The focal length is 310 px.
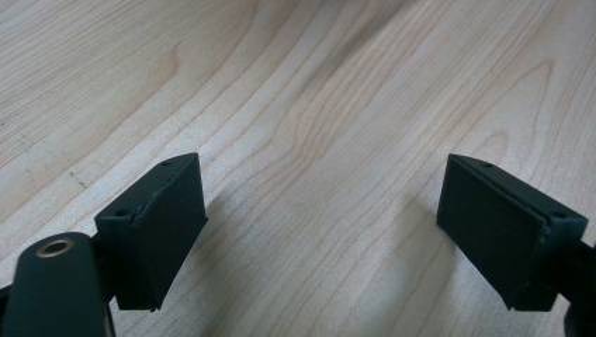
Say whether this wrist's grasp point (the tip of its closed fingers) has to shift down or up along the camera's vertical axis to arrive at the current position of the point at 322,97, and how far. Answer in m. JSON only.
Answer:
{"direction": "up", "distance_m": 0.036}

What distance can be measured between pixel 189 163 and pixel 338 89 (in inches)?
2.75

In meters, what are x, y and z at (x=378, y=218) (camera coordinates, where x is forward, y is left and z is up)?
(0.101, -0.027, -0.016)

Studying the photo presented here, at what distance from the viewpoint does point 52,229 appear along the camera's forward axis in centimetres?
9.9

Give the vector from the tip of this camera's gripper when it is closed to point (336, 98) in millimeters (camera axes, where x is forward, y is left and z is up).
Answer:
(9, -6, 35)

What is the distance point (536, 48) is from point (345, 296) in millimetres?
139

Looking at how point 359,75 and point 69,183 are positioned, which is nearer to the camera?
point 69,183

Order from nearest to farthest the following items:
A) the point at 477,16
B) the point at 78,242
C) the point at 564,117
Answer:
the point at 78,242, the point at 564,117, the point at 477,16

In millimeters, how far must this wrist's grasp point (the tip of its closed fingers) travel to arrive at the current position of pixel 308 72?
51

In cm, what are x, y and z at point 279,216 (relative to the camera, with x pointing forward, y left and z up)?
(10.1, 0.6, -1.6)

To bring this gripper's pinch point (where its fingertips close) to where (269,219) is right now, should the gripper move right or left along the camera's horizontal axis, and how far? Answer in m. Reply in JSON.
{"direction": "left", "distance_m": 0.019}

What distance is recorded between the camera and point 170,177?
74 mm

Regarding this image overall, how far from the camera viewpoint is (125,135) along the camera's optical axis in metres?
0.115

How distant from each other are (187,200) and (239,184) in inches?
1.10

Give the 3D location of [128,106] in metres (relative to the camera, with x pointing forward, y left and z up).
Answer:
(0.121, 0.068, 0.025)

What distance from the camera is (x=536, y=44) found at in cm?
13.7

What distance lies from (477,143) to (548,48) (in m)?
0.067

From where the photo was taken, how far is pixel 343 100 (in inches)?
4.82

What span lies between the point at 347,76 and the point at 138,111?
0.086 metres

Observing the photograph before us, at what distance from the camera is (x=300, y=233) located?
9.9 cm

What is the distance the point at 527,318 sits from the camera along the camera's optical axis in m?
0.085

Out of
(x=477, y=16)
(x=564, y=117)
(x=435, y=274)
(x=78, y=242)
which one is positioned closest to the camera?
(x=78, y=242)

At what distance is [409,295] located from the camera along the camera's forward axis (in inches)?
3.56

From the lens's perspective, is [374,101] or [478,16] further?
[478,16]

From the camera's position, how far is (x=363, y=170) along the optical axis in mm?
109

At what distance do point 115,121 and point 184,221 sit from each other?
66mm

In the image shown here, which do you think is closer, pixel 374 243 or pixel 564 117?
pixel 374 243
